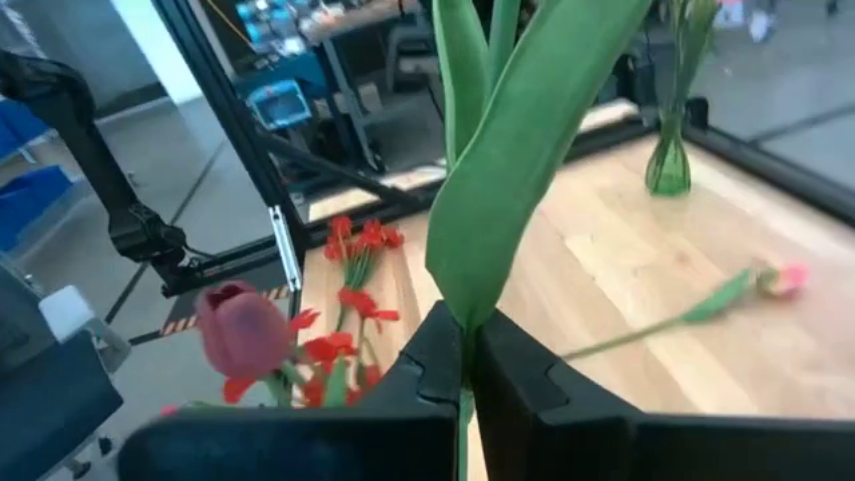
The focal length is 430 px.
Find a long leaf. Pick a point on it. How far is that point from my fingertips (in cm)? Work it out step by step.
Where the fingertips would meet: at (471, 317), depth ≈ 10.9 cm
Long leaf: at (580, 31), depth ≈ 8.2 cm
Ahead = object depth − fingertip depth = 8.2 − 10.9 = -2.7 cm
Right of the fingertips ≈ 1.8 cm
Down from the fingertips ≈ -5.9 cm
Distance = √(ahead² + right² + down²) = √((-2.7)² + 1.8² + (-5.9)²) = 6.7 cm
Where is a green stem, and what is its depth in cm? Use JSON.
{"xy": [669, 322], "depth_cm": 48.8}
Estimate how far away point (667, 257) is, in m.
0.565
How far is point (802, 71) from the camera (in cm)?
261.1
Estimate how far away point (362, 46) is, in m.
3.121
